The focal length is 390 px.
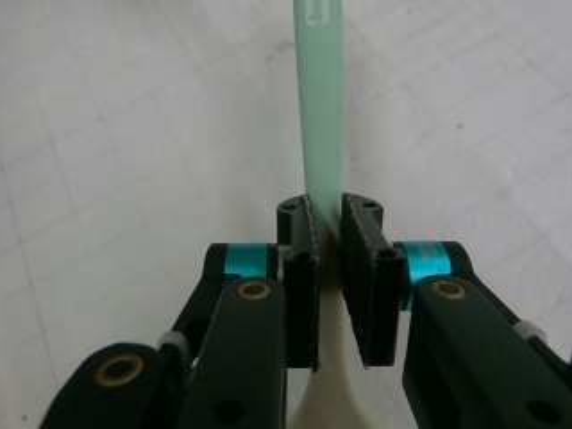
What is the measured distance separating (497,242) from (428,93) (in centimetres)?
6.6

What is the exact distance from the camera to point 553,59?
15.7cm

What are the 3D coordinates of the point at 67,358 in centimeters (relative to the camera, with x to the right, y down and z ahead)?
(-7.5, 5.0, 13.3)

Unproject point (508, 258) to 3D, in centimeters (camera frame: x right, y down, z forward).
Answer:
(7.4, 1.5, 12.9)

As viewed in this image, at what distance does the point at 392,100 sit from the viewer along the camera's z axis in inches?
6.22

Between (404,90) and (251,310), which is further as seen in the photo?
(404,90)

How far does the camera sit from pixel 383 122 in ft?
0.508

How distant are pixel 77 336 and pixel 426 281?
0.122 meters

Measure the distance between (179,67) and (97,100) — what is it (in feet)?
0.133

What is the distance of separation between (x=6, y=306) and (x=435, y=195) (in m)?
0.163

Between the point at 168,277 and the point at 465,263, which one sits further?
the point at 168,277

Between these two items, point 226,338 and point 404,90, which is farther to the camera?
point 404,90

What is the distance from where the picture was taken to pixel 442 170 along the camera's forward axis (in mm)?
144

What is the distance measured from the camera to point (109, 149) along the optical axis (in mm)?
165

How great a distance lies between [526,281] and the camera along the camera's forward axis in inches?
4.93

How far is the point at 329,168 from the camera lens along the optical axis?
0.320 ft

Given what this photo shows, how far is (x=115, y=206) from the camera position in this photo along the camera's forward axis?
15.4cm
